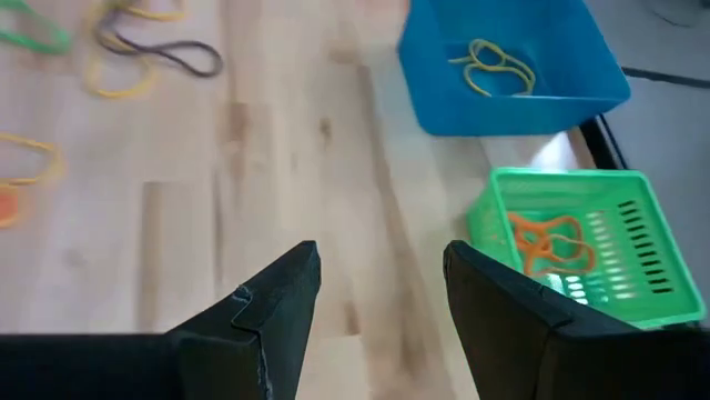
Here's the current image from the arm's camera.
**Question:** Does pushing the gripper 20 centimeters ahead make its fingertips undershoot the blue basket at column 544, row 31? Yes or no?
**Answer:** Yes

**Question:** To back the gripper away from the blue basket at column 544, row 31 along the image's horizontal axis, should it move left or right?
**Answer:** Left

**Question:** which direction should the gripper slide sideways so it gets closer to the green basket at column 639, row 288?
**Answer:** Right

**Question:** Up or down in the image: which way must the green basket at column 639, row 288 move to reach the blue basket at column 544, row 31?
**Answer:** Up

